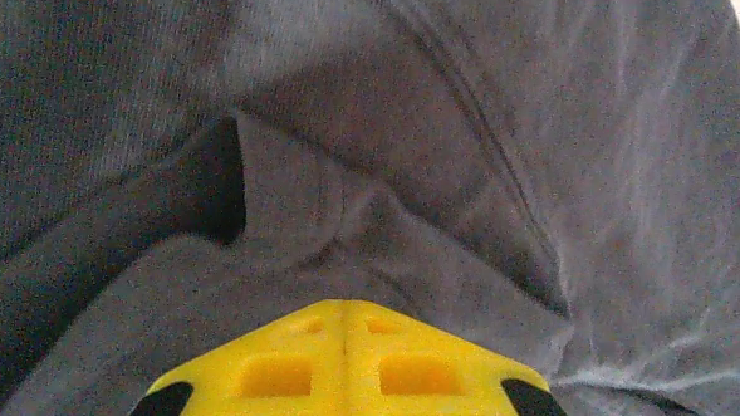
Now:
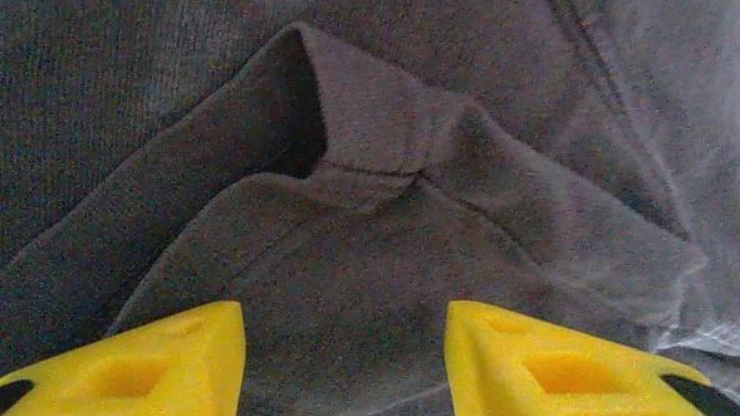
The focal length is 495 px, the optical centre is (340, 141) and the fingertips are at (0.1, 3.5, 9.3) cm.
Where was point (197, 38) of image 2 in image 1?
[146, 117]
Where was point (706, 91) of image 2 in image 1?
[603, 180]
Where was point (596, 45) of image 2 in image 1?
[500, 144]
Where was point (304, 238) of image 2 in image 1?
[222, 291]
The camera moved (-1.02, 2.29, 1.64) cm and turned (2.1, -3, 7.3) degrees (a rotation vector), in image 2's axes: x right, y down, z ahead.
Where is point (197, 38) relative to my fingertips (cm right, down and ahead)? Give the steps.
In image 1: (146, 117)
Lens distortion: small
Without the rotation = (146, 117) rotated by (-2.1, 3, -7.3) degrees = (175, 158)
Parallax in y = 158 - 38 = 120 px
Pixels from centre = 158 - 141 = 17 px
Depth = (focal length * move down - pixels from centre * move ahead) / parallax = (495 * 2.29 - 17 * 1.64) / 120 = (1133.55 - 27.88) / 120 = 1105.67 / 120 = 9.2 cm
Right of the camera = (x - centre x) * depth / focal length = (197 - 340) * 9.2 / 495 = -2.7 cm
Down from the camera = (y - centre y) * depth / focal length = (38 - 141) * 9.2 / 495 = -1.9 cm
Offset = (right, down, depth) - fingertips = (-2.7, -1.9, 9.2) - (0.1, 3.5, 9.3) = (-2.8, -5.4, -0.1) cm
Would closing now pinch that exact spot? no
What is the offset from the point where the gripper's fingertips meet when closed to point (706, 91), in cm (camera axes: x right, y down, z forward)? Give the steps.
In image 1: (603, 180)
Lens distortion: small
Without the rotation = (603, 180) rotated by (-2.1, 3, -7.3) degrees = (642, 163)
Parallax in y = 163 - 91 = 72 px
Pixels from centre = 163 - 141 = 22 px
Depth = (focal length * move down - pixels from centre * move ahead) / parallax = (495 * 2.29 - 22 * 1.64) / 72 = (1133.55 - 36.08) / 72 = 1097.47 / 72 = 15.2 cm
Right of the camera = (x - centre x) * depth / focal length = (706 - 340) * 15.2 / 495 = 11.2 cm
Down from the camera = (y - centre y) * depth / focal length = (91 - 141) * 15.2 / 495 = -1.5 cm
Offset = (right, down, depth) - fingertips = (11.2, -1.5, 15.2) - (0.1, 3.5, 9.3) = (11.1, -5.0, 5.9) cm
Would closing now pinch that exact spot? no
